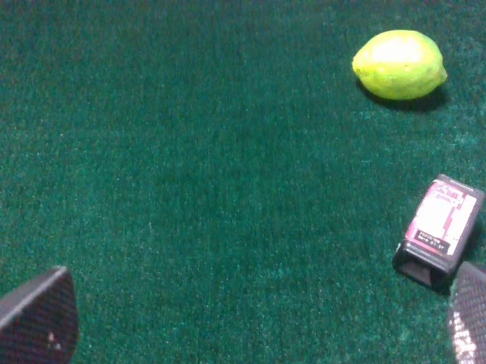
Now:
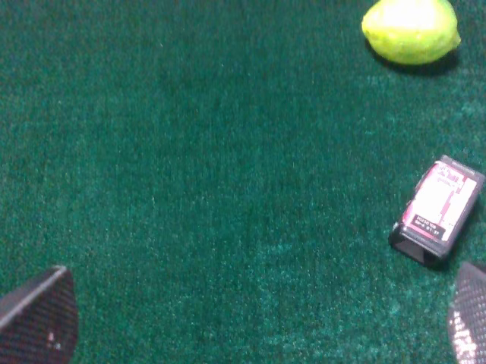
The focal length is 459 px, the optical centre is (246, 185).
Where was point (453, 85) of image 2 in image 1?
[444, 119]
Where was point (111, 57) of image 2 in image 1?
[114, 95]
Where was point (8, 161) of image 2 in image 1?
[5, 188]
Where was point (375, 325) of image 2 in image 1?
[385, 352]
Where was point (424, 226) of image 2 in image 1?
[428, 241]
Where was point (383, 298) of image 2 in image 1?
[392, 324]
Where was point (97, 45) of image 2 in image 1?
[101, 85]
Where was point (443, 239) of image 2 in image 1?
[449, 253]
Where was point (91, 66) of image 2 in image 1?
[94, 103]
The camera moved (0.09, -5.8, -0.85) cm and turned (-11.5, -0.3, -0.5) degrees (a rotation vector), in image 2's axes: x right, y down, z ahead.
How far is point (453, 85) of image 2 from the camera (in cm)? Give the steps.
Match in image 1: (444, 119)
Lens distortion: small
With the camera's turn undone = (444, 119) rotated by (11.5, 0.3, 0.5) degrees = (458, 22)
Disparity in y = 22 - 85 = -63 px
Pixels from centre = 22 - 185 = -163 px
Depth = (focal length * move down - pixels from centre * move ahead) / disparity = (459 * (-5.8) - (-163) * (-0.85)) / (-63) = (-2662.2 - 138.55) / (-63) = -2800.75 / (-63) = 44.5 cm
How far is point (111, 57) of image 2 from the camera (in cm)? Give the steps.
Match in image 1: (114, 95)
Lens distortion: small
With the camera's turn undone = (114, 95) rotated by (11.5, 0.3, 0.5) degrees = (110, -7)
Disparity in y = -7 - 57 = -64 px
Pixels from centre = -7 - 185 = -192 px
Depth = (focal length * move down - pixels from centre * move ahead) / disparity = (459 * (-5.8) - (-192) * (-0.85)) / (-64) = (-2662.2 - 163.2) / (-64) = -2825.4 / (-64) = 44.1 cm
